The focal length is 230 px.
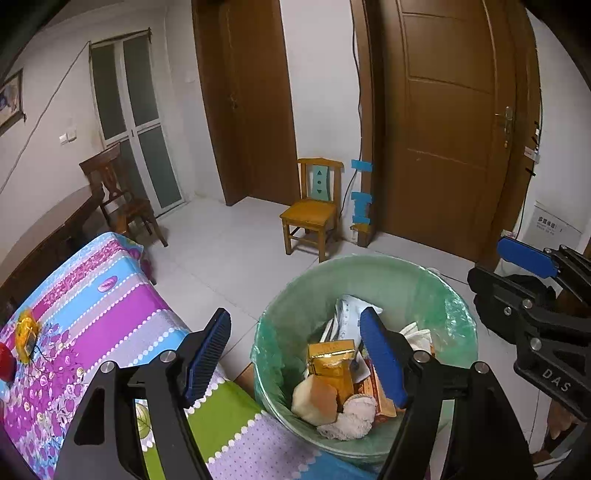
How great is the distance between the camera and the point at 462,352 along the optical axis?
0.594 ft

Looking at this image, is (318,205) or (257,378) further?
(318,205)

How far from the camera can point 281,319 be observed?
250 mm

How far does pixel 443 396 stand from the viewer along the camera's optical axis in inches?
1.95

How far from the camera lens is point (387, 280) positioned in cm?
29.4

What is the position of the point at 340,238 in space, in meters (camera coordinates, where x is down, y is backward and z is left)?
(-0.087, -1.465, -0.297)

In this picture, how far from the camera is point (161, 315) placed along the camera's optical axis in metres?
0.234

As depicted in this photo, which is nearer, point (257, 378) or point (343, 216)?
point (257, 378)

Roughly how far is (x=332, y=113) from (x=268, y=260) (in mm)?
936

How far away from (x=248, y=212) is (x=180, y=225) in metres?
0.655

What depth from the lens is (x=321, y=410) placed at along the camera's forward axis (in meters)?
0.173

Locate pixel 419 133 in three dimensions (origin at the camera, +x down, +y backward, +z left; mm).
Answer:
(-637, -970, -668)

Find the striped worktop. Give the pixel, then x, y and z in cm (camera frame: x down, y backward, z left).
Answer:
(110,295), at (6.9, -26.2, 28.6)

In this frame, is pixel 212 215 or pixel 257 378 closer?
pixel 257 378

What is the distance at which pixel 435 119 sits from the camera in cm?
86.7

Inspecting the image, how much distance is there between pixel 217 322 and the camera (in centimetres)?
9.3

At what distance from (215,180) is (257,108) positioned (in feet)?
2.695

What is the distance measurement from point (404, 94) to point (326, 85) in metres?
0.421
